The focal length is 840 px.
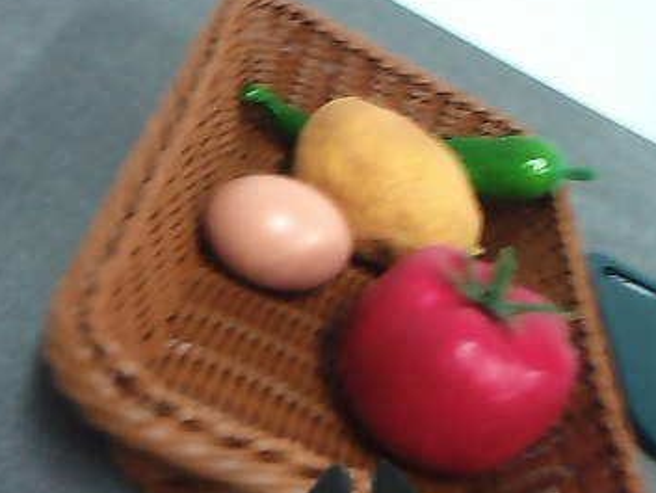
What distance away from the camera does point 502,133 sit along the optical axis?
1.495 ft

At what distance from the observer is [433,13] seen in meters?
0.735

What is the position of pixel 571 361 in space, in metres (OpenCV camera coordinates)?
(0.084, 0.040, 0.286)

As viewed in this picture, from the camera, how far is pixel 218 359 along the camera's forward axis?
0.302 metres

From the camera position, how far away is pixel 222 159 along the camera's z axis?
1.235 ft

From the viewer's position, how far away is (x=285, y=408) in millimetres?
301

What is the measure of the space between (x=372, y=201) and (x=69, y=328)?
0.167m

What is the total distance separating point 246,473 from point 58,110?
0.759 feet

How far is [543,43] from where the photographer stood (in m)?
0.749

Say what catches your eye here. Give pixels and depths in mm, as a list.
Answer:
- basket [145, 343]: 284 mm
- pale egg [279, 229]: 320 mm
- tomato [459, 363]: 263 mm
- orange-yellow fruit [387, 175]: 353 mm
- green pepper [506, 164]: 413 mm

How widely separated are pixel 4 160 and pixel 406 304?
0.570 ft

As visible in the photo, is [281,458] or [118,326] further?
[118,326]

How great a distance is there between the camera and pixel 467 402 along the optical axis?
26.3 centimetres

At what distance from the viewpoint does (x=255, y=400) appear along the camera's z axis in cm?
29.6

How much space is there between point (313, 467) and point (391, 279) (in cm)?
9.2

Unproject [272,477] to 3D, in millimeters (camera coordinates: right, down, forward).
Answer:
(-14, 58, 211)

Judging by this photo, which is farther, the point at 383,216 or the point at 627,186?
the point at 627,186

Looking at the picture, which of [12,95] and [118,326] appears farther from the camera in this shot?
[12,95]
